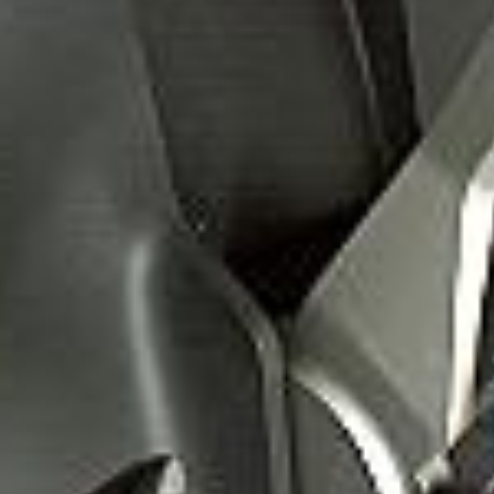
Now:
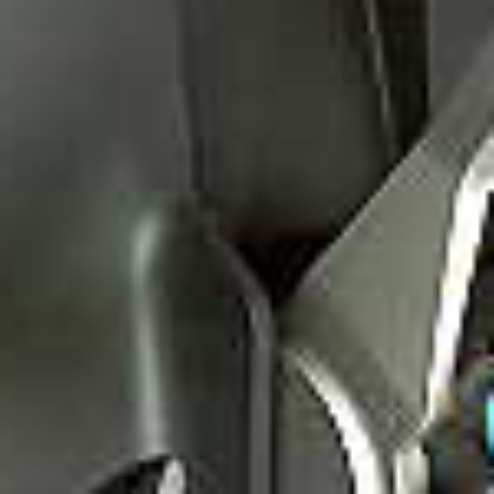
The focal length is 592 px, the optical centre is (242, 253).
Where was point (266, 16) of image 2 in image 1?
out of view
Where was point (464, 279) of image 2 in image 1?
[477, 291]
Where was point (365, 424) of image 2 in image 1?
[389, 445]
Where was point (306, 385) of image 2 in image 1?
[319, 404]
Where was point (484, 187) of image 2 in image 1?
[490, 198]
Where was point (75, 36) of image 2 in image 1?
[31, 72]
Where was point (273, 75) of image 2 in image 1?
[245, 64]
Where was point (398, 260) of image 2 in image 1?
[405, 277]
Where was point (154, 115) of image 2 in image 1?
[128, 141]
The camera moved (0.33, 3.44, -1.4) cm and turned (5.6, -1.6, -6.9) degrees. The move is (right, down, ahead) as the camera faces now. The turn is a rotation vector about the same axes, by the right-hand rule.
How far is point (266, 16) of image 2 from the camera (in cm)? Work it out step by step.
Match in image 1: out of view, so can't triangulate
Depth ≈ 35.2 cm
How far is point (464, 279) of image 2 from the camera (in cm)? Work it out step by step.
Match in image 1: (477, 291)
Lens distortion: small
Corrected for the turn = (477, 291) rotated by (-5.6, 1.6, 6.9) degrees = (490, 380)
Disparity in y = 380 - 279 = 101 px
Pixels from centre = 380 - 253 = 127 px
Depth = (focal length * move down - pixels from centre * move ahead) / disparity = (592 * 3.44 - 127 * (-1.4)) / 101 = (2036.48 - (-177.8)) / 101 = 2214.28 / 101 = 21.9 cm
